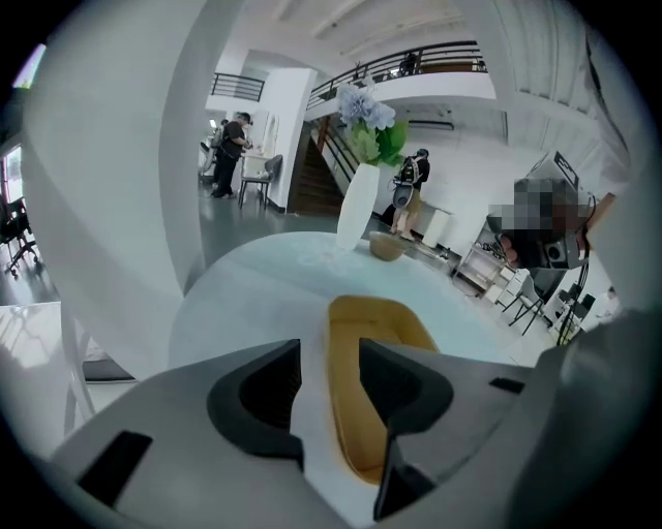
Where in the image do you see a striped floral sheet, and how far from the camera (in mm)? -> No striped floral sheet in view.
How much distance lies between the spot at pixel (184, 267) and the spot at pixel (319, 157), point to point? A rough figure will do. -> 3820 millimeters.
